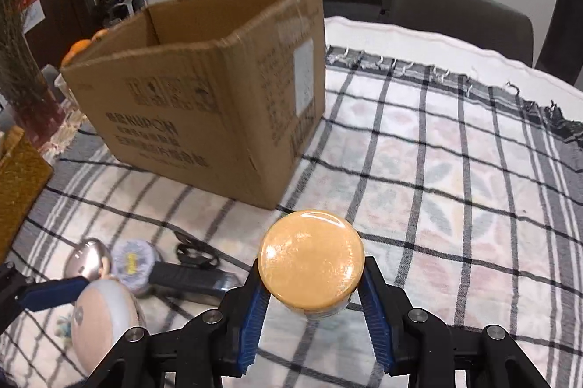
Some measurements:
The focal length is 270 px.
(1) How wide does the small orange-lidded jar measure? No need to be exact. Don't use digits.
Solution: four centimetres
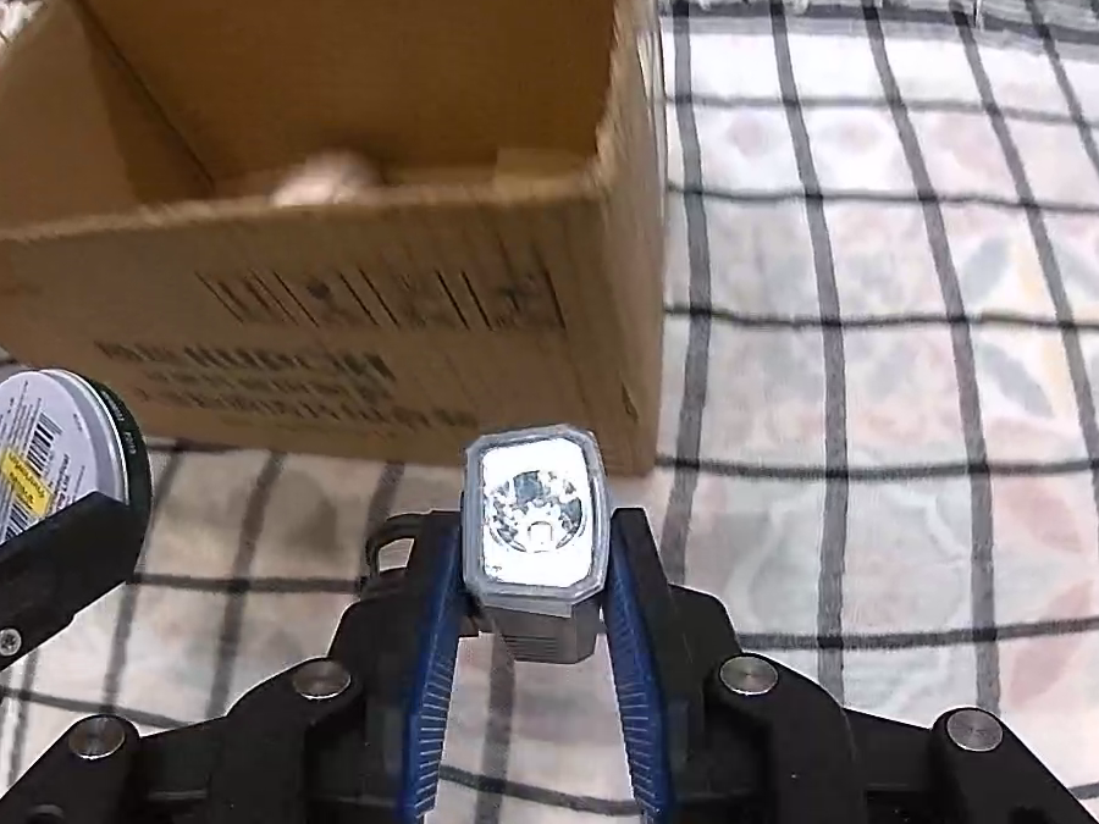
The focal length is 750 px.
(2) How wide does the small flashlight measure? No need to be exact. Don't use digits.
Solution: two centimetres
